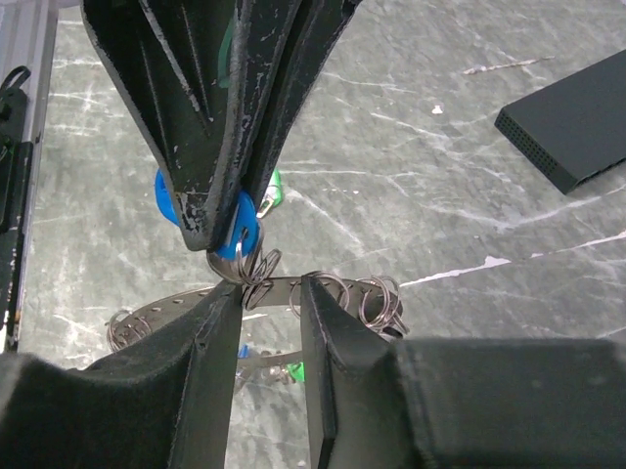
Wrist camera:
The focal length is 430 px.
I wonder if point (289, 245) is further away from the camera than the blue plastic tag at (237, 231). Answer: Yes.
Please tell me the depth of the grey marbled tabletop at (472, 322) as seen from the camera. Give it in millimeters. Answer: About 351 mm.
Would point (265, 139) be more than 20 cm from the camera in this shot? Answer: No.
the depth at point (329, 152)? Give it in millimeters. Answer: About 436 mm.
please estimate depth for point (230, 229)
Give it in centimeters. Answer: About 12.6 cm.
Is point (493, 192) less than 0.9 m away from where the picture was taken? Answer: Yes.
